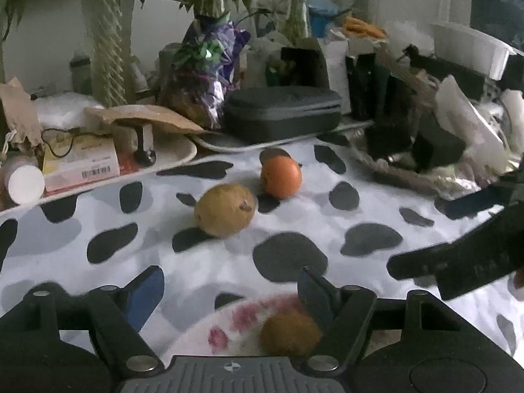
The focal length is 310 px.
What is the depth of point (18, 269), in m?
0.24
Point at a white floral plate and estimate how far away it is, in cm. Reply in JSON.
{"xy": [201, 333], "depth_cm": 19.0}
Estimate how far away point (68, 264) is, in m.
0.26
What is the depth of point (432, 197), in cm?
37.9
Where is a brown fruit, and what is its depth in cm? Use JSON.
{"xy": [289, 333], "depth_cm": 18.0}
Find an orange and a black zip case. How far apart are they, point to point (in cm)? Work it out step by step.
Orange: at (280, 176), depth ≈ 35.4 cm
Black zip case: at (283, 112), depth ≈ 46.0 cm
Offset across the image ≈ 11.2 cm
Depth offset = 46.0 − 35.4 = 10.6 cm
Straight-line distance = √(offset across the image² + depth offset²) = √(11.2² + 10.6²) = 15.4 cm
